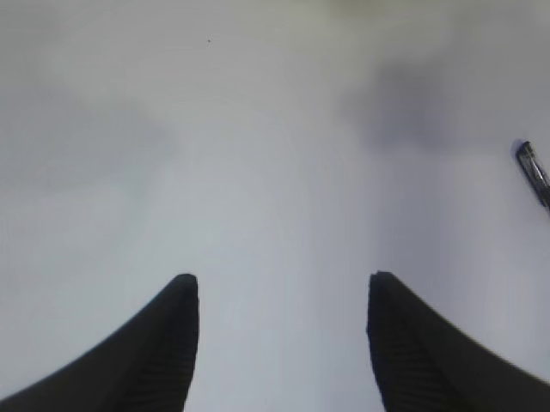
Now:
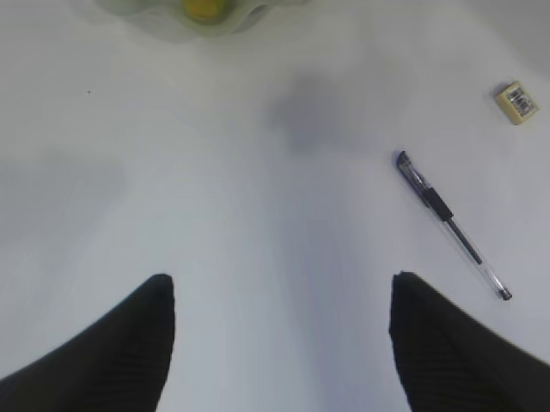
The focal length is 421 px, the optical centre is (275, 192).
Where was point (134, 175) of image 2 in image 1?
[241, 127]
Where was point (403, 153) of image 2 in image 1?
[527, 143]
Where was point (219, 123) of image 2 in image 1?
[332, 86]
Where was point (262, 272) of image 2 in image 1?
[352, 243]
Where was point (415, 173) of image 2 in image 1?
[537, 167]
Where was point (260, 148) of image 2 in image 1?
[370, 117]
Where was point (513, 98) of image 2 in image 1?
out of view
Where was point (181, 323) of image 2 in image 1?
[266, 277]
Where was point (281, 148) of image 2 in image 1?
[392, 120]
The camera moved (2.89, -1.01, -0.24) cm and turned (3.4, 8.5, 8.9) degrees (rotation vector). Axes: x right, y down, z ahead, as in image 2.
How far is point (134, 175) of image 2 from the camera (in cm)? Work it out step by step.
Same point in image 1: (241, 127)
Lens distortion: small
Without the rotation = (241, 127) rotated by (-3.4, -8.5, -8.9) degrees = (170, 162)
Parallax in x = 170 − 134 = 36 px
Pixels from centre = 170 − 275 = -105 px
Depth = (focal length × move right − pixels from centre × move ahead) / parallax = (421 × 2.89 − (-105) × (-0.24)) / 36 = (1216.69 − 25.2) / 36 = 1191.49 / 36 = 33.1 cm
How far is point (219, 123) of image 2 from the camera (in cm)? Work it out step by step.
Same point in image 1: (332, 86)
Lens distortion: small
Without the rotation = (332, 86) rotated by (-3.4, -8.5, -8.9) degrees = (254, 110)
Parallax in x = 254 − 219 = 35 px
Pixels from centre = 254 − 275 = -21 px
Depth = (focal length × move right − pixels from centre × move ahead) / parallax = (421 × 2.89 − (-21) × (-0.24)) / 35 = (1216.69 − 5.04) / 35 = 1211.65 / 35 = 34.6 cm
